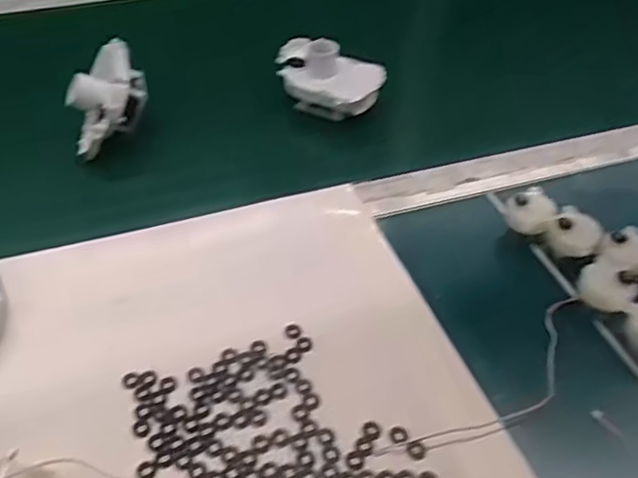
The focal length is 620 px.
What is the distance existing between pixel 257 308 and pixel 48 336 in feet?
0.43

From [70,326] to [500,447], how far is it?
10.49 inches

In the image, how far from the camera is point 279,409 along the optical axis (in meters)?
0.35

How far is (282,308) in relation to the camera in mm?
400

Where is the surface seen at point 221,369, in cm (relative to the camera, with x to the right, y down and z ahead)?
(-5.8, 7.8, 36.7)

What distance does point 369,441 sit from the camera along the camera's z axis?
340 millimetres

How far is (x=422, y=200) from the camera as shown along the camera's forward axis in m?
0.48

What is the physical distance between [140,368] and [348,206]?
195mm

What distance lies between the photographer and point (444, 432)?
34.5cm

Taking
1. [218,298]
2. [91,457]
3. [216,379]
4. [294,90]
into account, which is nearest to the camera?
[91,457]

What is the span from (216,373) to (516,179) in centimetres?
29.3

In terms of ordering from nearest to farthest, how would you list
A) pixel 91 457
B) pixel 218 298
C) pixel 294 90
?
pixel 91 457 < pixel 218 298 < pixel 294 90

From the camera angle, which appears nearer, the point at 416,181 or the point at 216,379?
the point at 216,379

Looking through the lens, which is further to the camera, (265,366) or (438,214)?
(438,214)

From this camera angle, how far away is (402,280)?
0.42 meters

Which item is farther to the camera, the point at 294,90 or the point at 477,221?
the point at 294,90

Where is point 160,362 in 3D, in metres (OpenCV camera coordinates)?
(-0.096, 0.075, 0.369)

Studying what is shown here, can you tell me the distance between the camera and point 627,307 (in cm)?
38.3

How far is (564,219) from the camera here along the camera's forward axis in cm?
42.6

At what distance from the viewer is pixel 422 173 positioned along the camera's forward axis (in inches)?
19.26

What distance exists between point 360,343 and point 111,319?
0.524 ft

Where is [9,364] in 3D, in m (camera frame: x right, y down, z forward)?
(-0.187, 0.076, 0.362)

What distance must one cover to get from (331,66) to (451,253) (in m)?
0.20
